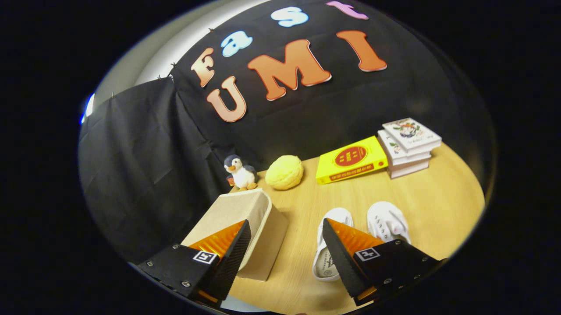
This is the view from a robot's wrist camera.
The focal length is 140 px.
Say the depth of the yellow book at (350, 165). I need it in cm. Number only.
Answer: 46.4
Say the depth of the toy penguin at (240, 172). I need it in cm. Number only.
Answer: 71.0
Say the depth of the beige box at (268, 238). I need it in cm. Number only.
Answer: 30.2
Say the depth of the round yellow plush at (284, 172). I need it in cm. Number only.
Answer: 54.8
